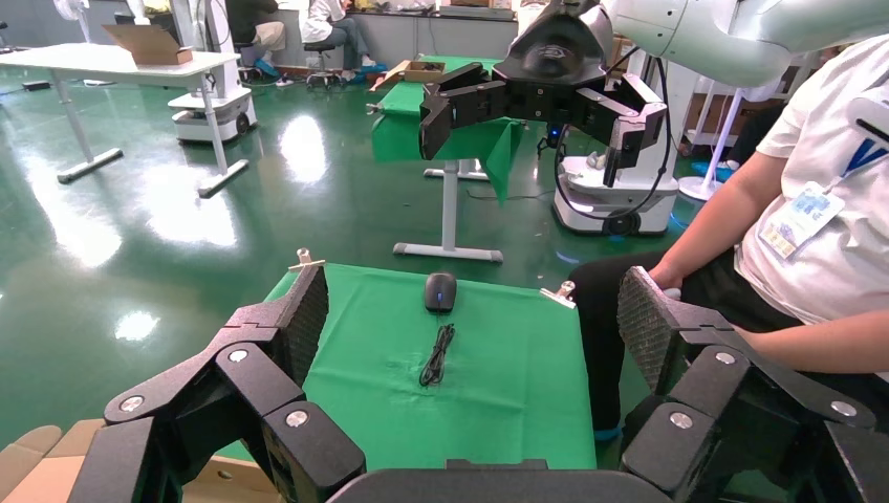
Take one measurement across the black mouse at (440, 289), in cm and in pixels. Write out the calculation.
Actual size ≈ 7.9 cm
Edge pixels: (440, 272), (440, 312)
Size in pixels = 312 − 272 = 40 px
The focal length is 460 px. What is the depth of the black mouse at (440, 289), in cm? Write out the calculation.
Distance = focal length × actual size ÷ size in pixels = 460 × 7.9 ÷ 40 = 90.8 cm
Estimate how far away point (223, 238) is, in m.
2.50
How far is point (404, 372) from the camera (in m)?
0.73
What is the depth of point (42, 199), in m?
2.73
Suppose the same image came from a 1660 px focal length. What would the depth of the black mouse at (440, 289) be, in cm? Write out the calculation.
Distance = focal length × actual size ÷ size in pixels = 1660 × 7.9 ÷ 40 = 327.9 cm
